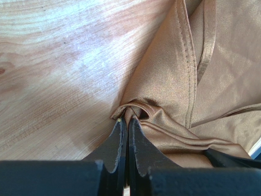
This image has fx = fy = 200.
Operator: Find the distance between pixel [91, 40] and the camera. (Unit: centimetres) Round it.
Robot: 12 cm.
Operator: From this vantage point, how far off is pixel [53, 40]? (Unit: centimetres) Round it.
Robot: 11 cm.
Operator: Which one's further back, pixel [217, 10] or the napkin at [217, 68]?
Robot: The napkin at [217, 68].
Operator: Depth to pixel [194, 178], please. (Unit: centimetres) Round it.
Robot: 3 cm.
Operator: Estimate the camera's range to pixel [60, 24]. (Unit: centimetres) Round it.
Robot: 11 cm.
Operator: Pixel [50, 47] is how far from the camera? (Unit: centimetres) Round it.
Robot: 11 cm.
